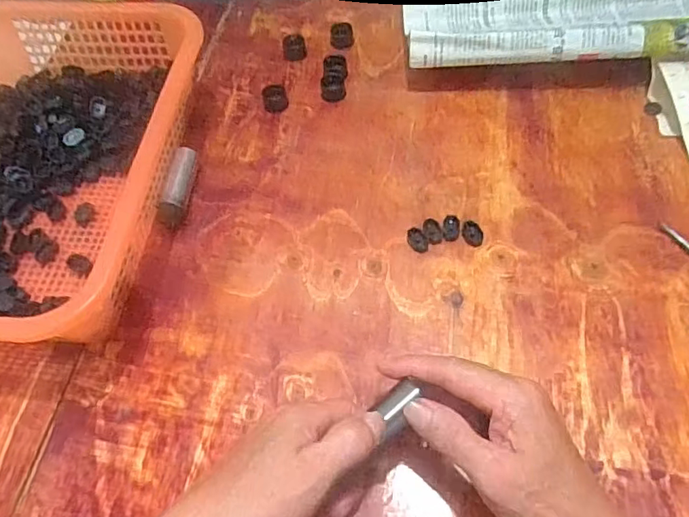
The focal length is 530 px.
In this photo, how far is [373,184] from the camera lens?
19.12 inches

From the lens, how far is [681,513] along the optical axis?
0.33m

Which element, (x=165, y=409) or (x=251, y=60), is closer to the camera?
(x=165, y=409)

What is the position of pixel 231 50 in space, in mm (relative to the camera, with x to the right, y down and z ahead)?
(-127, -233, 599)

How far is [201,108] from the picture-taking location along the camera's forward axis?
0.55 m

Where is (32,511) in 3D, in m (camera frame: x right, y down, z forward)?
(-0.212, 0.172, 0.363)

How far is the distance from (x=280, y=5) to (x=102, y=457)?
514mm

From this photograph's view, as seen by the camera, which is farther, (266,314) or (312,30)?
(312,30)

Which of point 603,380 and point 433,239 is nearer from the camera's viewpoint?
point 603,380

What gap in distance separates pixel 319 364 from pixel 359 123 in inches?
9.77

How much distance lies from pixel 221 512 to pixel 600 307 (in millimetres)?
305

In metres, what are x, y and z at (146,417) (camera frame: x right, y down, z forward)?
(-0.145, 0.116, 0.391)

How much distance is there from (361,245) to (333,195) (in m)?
0.06

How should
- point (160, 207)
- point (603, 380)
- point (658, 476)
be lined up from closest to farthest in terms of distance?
point (658, 476) < point (603, 380) < point (160, 207)

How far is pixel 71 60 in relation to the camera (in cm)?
54.5

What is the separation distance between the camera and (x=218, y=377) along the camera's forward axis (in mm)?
403

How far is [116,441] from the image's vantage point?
15.06 inches

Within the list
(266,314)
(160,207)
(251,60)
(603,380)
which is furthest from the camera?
(251,60)

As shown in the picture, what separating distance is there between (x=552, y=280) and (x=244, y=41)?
0.43 meters

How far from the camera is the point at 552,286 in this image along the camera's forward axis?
41.8cm

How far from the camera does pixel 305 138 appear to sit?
20.54 inches

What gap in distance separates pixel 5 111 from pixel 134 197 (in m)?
0.25

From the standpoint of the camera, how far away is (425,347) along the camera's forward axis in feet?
1.31
